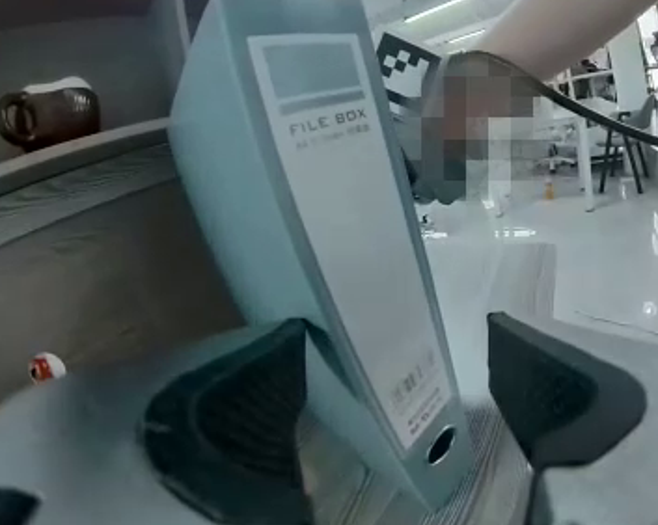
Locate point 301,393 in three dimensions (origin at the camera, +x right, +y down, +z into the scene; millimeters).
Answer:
(-10, 44, 97)

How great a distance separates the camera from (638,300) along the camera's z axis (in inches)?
35.96

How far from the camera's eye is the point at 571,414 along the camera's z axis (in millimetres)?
46

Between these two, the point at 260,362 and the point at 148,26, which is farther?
the point at 148,26

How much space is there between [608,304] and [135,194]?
1.76m

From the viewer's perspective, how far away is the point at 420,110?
17.9 centimetres

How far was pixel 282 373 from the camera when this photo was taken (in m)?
0.09

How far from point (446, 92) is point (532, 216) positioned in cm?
241.6

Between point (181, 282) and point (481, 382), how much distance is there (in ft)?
1.42

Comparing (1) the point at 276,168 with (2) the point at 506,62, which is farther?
(2) the point at 506,62

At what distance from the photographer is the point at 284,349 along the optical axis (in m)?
0.08

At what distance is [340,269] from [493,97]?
0.651ft

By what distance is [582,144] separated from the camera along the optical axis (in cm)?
146.4

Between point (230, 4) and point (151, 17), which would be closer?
point (230, 4)

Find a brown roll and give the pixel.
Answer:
(45,110)

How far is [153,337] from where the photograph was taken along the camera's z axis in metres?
0.42

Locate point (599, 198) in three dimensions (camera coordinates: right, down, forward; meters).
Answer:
(2.314, -0.411, 1.711)

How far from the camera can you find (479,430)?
0.756 ft
